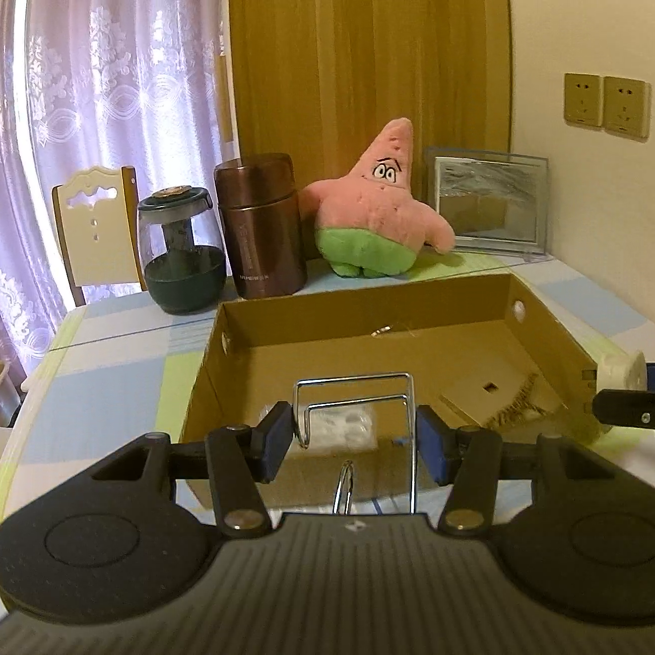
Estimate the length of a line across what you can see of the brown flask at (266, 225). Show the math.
Physical size: about 10.3 cm
Endpoints: (224, 231), (299, 221)
Apparent size = sqrt((299 - 224)^2 + (231 - 221)^2) = 76 px
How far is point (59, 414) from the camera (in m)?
0.316
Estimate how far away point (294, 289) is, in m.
0.530
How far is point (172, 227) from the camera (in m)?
0.442
